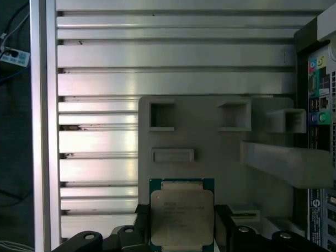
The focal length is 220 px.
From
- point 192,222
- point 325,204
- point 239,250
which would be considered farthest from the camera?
point 325,204

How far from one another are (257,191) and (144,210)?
0.218 meters

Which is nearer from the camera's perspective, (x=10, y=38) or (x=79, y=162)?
(x=79, y=162)

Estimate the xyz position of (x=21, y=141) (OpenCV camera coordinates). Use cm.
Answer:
(-74.2, 7.8, 109.5)

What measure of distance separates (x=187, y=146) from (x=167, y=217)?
0.530 feet

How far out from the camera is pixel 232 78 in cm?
30.7

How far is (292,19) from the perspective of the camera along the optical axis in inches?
12.15

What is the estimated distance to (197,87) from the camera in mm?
306

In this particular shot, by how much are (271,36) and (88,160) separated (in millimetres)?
312

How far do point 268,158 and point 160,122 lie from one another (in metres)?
0.144

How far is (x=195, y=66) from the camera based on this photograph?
0.307m

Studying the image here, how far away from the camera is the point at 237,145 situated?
30.1 centimetres

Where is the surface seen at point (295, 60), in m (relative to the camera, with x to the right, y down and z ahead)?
(0.181, -0.094, 0.308)

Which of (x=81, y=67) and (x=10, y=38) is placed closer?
(x=81, y=67)

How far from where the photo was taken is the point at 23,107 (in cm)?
109.2

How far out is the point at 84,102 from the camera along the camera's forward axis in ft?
1.000

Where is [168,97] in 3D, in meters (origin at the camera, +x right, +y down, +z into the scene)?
(0.001, -0.039, 0.304)

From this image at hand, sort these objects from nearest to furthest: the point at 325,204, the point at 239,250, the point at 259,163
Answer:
the point at 239,250
the point at 259,163
the point at 325,204

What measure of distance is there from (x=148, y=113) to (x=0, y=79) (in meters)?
1.150

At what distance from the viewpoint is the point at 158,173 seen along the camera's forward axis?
11.68 inches

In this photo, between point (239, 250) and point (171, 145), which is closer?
point (239, 250)

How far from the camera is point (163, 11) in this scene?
0.307 metres

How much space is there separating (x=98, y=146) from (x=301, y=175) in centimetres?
24.4
